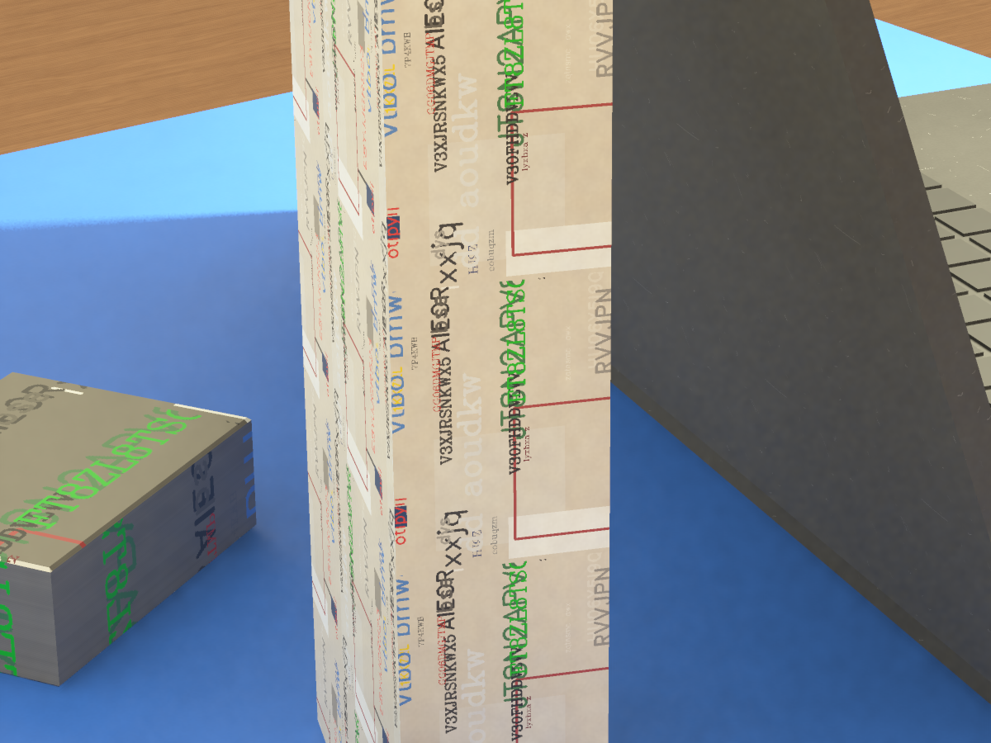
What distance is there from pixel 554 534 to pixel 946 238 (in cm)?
35.9

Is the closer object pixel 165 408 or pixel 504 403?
pixel 504 403

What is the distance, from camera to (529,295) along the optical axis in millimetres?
483

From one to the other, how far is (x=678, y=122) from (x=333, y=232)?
11.4 centimetres

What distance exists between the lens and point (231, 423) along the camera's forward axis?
682 millimetres

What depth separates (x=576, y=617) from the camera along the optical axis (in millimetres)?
509

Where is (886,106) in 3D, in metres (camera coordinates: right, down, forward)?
(0.070, -0.047, 0.520)

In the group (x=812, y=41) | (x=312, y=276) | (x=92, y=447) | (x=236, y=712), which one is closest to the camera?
(x=812, y=41)

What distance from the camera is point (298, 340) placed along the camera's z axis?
2.631 ft

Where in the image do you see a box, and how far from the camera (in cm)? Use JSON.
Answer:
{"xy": [106, 514], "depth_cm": 63.8}

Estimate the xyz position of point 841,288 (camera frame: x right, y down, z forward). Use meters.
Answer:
(0.068, -0.016, 0.573)

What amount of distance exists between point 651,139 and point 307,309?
0.350 ft

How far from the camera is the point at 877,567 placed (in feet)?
2.107

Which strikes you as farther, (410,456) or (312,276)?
(312,276)

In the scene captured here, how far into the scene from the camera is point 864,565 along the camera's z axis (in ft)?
2.133

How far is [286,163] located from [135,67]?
3195 mm

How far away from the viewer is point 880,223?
536 mm

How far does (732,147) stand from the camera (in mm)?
590
